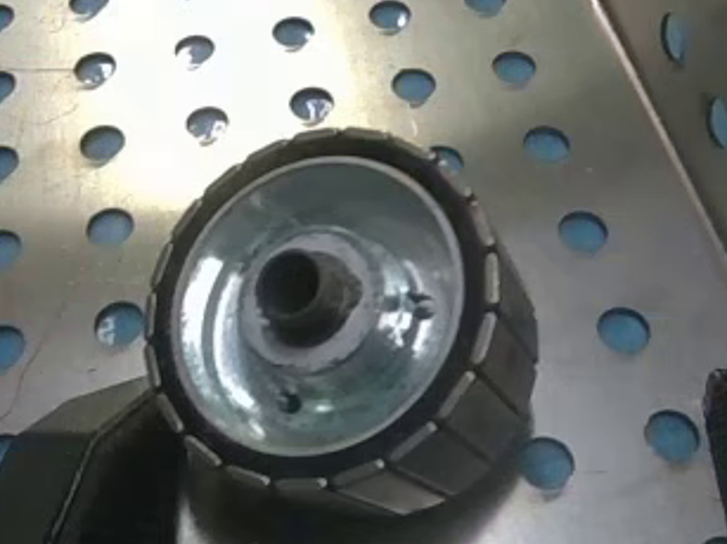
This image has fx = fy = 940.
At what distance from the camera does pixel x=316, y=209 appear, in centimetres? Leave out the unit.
9.7
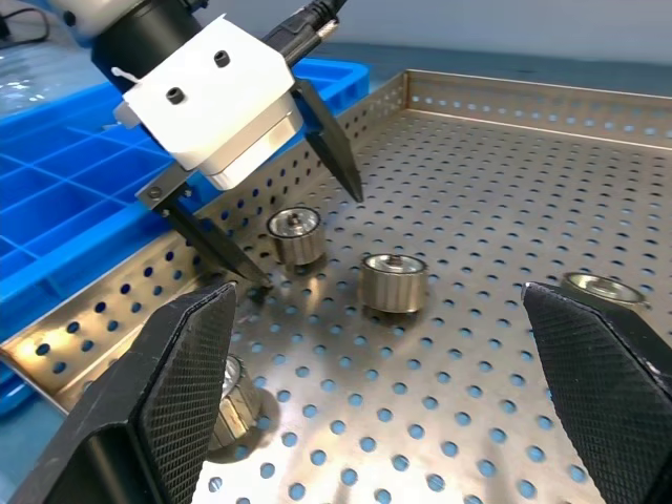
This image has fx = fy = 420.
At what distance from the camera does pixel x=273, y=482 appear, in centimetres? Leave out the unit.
16.4
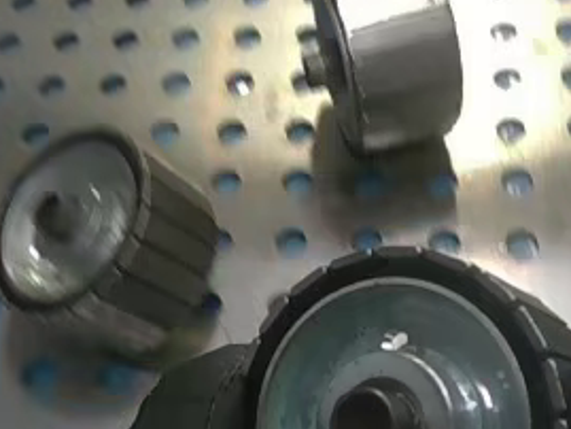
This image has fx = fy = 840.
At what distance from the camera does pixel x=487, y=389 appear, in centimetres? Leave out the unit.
9.3
